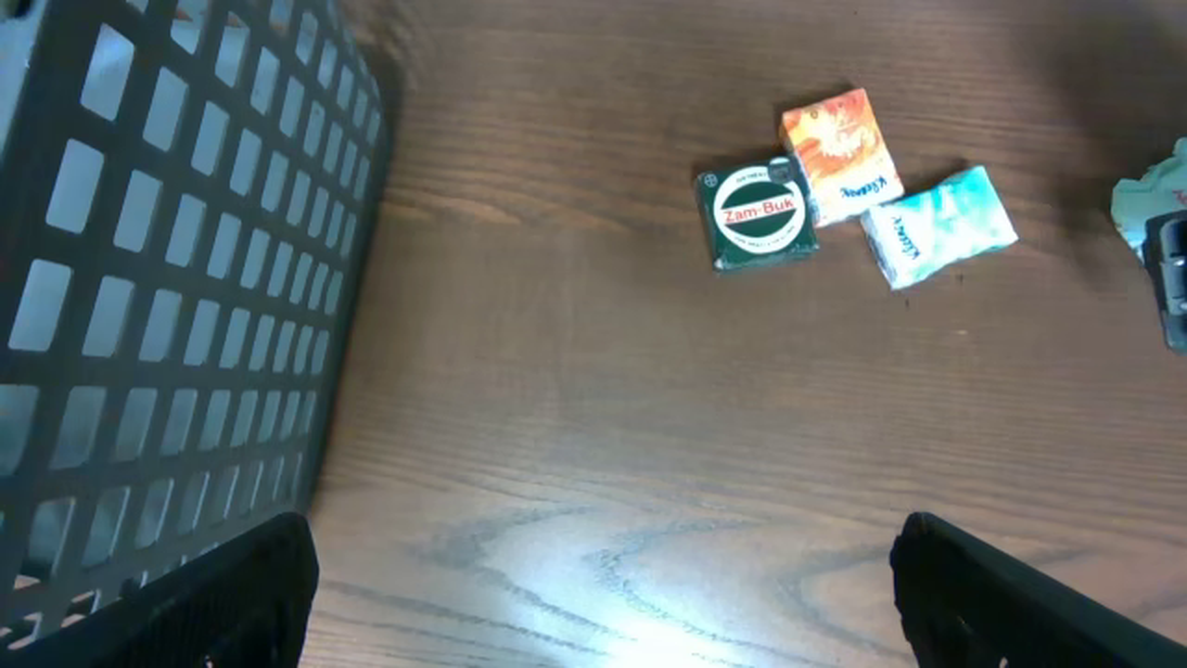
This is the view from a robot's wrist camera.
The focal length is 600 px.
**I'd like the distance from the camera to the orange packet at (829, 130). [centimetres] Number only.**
37.2

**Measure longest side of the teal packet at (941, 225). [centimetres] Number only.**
7.7

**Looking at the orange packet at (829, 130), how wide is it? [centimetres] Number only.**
5.0

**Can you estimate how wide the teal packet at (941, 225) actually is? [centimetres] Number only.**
4.4

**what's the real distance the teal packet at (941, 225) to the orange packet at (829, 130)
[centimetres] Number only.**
8.7

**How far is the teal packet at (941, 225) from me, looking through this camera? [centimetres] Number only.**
35.4

